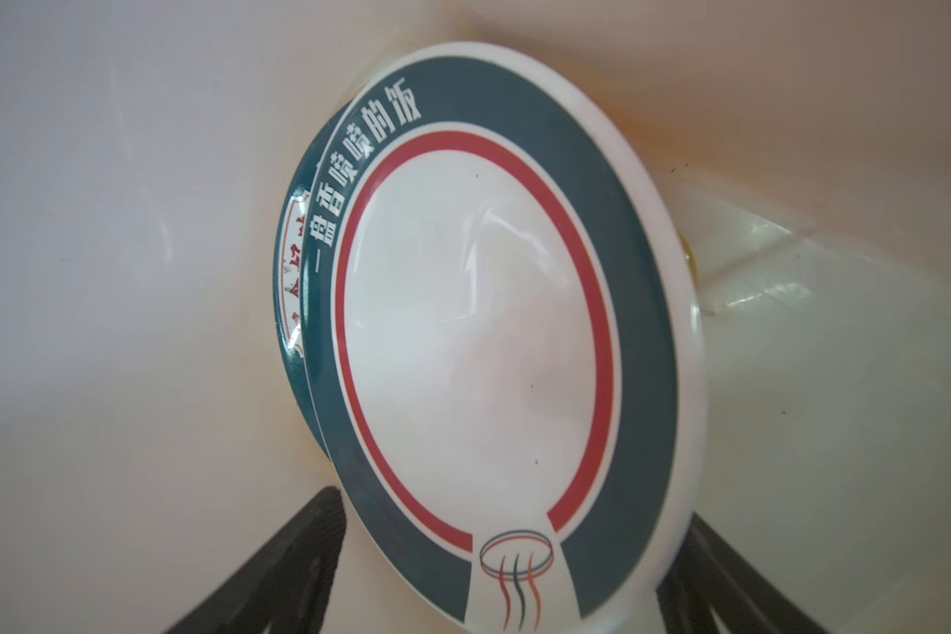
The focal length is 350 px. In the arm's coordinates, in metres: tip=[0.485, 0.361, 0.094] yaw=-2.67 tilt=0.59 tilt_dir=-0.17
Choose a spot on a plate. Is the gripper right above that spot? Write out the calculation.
Plate: pixel (502, 333)
Where the gripper would land: (516, 468)
Error right in the image ≈ -0.009 m
Error up in the image ≈ 0.038 m
Image right, in the arm's axes = (cos(yaw), sin(yaw)) = (cos(-2.67), sin(-2.67)) = (-0.891, -0.454)
Image up, in the arm's axes = (-sin(yaw), cos(yaw)) = (0.454, -0.891)
Move = error right × image right + error up × image up = -0.009 × (-0.891, -0.454) + 0.038 × (0.454, -0.891) = (0.025, -0.030) m
Goal = tip + move = (0.485, 0.361) + (0.025, -0.030) = (0.510, 0.331) m
Distance to move = √(0.025² + (-0.030)²) = 0.039 m
Lined up (within 0.02 m)? 0.039 ≥ 0.02, so no
